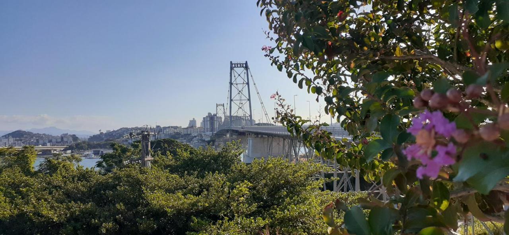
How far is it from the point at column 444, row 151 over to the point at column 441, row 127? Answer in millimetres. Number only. 28
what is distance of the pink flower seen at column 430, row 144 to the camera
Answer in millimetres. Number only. 431
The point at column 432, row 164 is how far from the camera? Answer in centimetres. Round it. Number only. 43
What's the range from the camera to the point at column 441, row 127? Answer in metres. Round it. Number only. 0.43
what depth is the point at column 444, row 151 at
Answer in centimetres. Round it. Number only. 43
